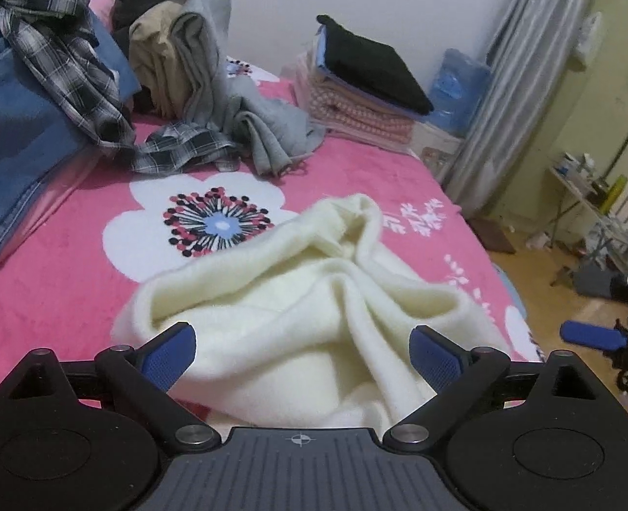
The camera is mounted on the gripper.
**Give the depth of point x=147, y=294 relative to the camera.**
0.195 m

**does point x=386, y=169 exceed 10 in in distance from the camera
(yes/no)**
yes

